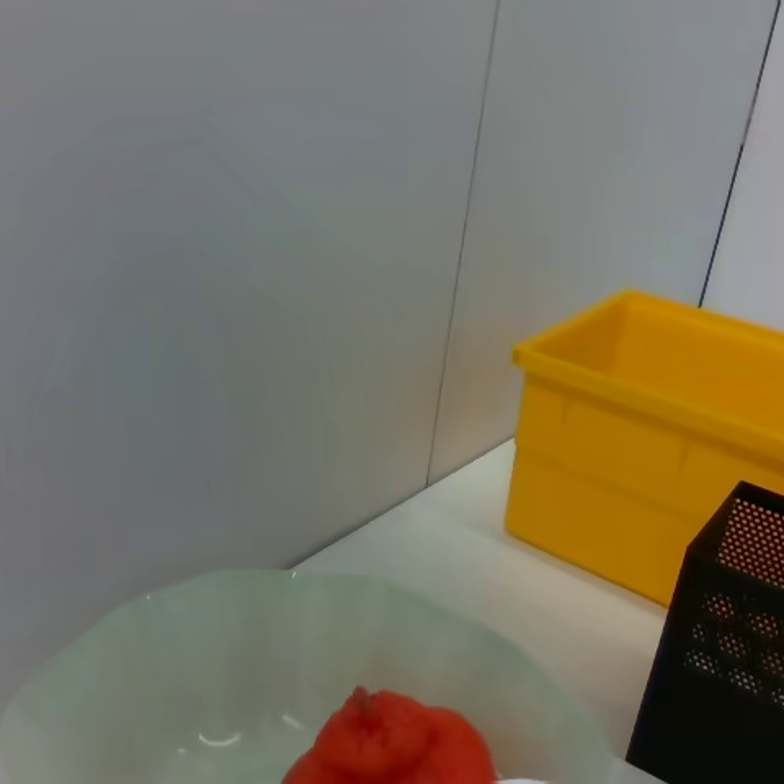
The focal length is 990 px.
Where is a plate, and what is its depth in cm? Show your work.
Pixel: (157, 685)
Edge pixels: (36, 677), (549, 677)
Apparent span = 549 - 36 = 513 px
Physical span ≈ 19.5 cm
Depth = focal length * physical span / apparent span = 990 * 19.5 / 513 = 37.6 cm
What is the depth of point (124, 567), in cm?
44.1
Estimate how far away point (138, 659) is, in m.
0.401
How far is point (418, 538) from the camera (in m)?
0.570
